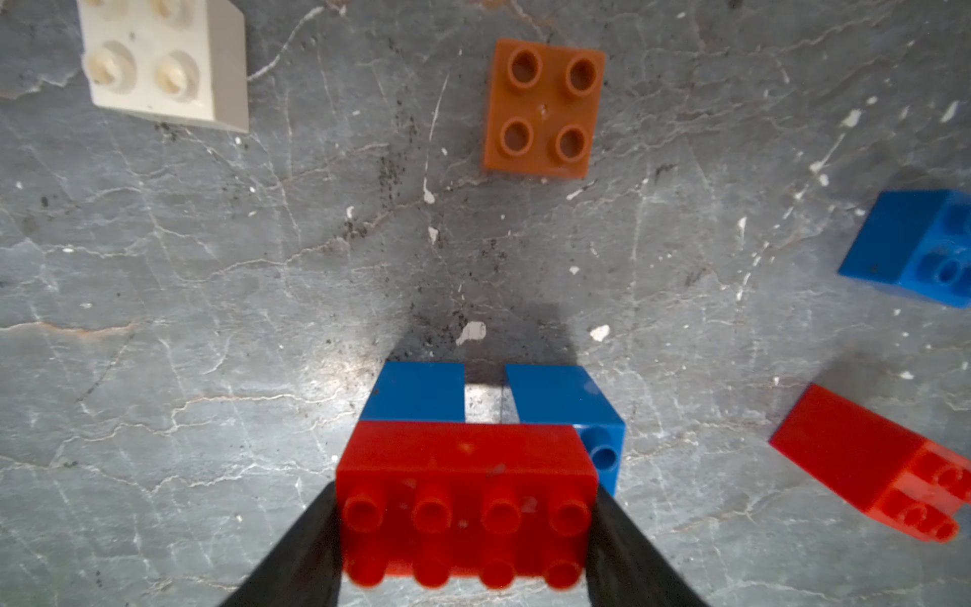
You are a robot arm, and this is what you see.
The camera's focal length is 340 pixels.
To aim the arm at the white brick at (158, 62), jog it 83 mm to the left and 101 mm up.
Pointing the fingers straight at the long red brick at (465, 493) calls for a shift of 1 mm to the left and 13 mm up.
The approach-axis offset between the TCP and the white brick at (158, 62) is 44 mm.
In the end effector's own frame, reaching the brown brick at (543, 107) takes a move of 21 mm to the right, 91 mm up and 51 mm forward.
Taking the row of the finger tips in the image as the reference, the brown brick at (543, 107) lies above it.
